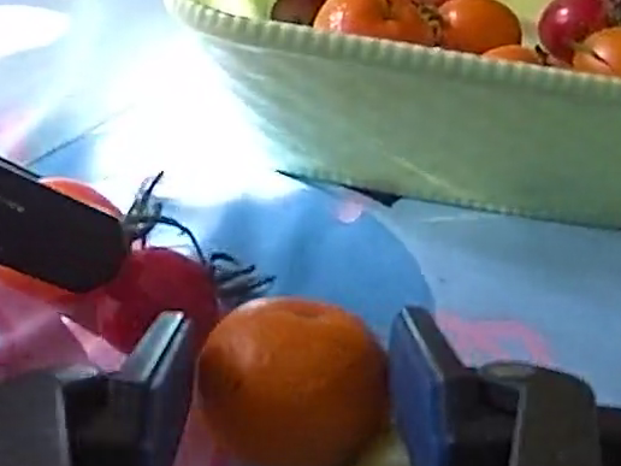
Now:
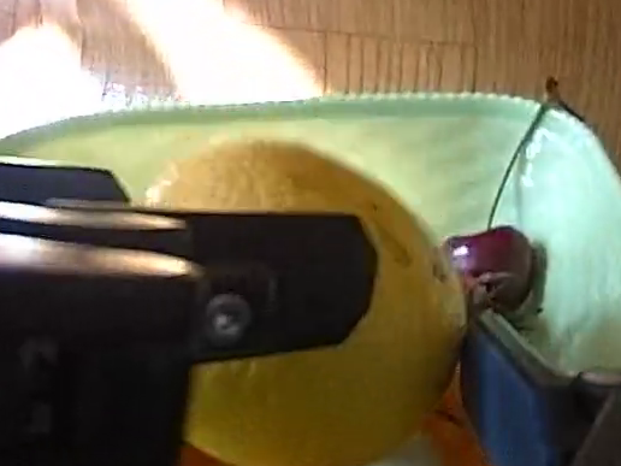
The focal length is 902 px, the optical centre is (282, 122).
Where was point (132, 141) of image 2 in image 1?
out of view
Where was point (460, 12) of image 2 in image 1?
out of view
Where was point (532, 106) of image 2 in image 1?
out of view
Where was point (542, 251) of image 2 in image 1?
out of view
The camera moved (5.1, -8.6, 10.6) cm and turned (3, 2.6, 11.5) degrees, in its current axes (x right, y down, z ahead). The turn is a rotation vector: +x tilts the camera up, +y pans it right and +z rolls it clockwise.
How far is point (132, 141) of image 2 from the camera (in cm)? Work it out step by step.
Same point in image 1: out of view, so can't triangulate
Depth by eye: about 26.2 cm
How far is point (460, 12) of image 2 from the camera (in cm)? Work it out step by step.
Same point in image 1: out of view, so can't triangulate
Depth by eye: about 26.7 cm
